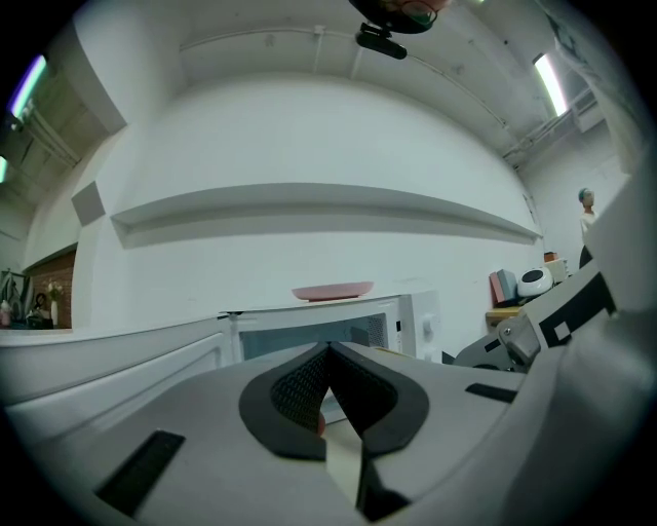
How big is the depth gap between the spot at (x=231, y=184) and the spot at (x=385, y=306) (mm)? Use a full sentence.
The additional distance from the camera to the spot at (x=231, y=184), beyond the spot at (x=385, y=306), is 229 millimeters.
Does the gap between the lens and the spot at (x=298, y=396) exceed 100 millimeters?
no
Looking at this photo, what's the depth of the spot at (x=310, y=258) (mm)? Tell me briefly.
The spot at (x=310, y=258) sits 703 millimeters from the camera.
